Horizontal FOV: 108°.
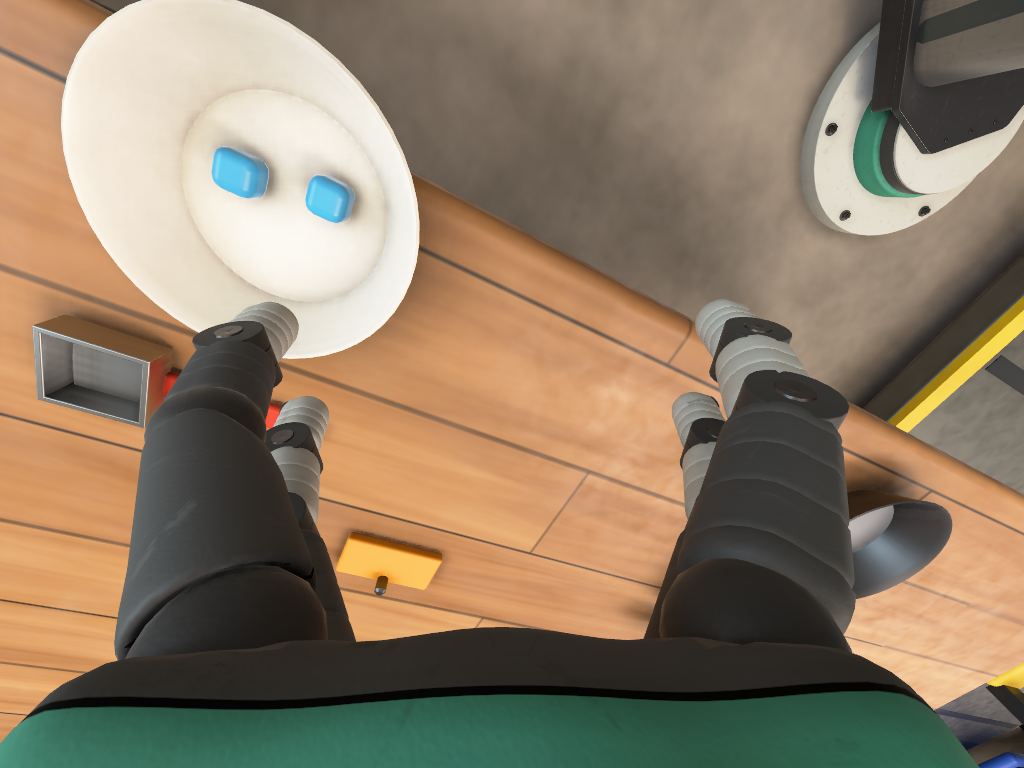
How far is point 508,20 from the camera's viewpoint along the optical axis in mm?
764

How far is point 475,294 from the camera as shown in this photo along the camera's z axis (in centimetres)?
24.0

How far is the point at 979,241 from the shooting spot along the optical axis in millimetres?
1067

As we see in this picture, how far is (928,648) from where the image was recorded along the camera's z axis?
0.526 meters

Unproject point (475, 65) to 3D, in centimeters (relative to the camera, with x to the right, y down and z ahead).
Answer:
(-7.7, -67.4, 79.3)

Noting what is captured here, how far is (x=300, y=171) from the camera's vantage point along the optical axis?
0.653 feet

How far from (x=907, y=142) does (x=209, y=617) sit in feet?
4.216

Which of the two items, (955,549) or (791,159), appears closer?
(955,549)

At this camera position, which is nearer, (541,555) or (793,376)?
(793,376)

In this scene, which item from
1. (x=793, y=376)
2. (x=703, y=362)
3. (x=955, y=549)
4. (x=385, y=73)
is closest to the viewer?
(x=793, y=376)

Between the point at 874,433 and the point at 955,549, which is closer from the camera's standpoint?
the point at 874,433

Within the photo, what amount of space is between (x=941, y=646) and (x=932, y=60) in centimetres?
100.0

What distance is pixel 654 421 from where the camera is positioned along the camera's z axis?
0.300 meters

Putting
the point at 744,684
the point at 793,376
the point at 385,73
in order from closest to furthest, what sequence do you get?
1. the point at 744,684
2. the point at 793,376
3. the point at 385,73

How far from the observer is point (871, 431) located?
1.064 feet

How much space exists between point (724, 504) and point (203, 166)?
0.887 ft

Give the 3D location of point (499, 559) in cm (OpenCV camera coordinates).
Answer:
(-1.2, 17.0, 36.3)

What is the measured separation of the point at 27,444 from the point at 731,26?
1259mm

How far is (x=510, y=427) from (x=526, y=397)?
2.9 centimetres

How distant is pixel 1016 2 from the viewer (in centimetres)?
57.5

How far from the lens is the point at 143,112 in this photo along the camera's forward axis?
6.71 inches

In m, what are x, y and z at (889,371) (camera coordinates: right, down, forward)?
(1.265, -0.042, 1.256)

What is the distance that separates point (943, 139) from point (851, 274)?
0.360 metres
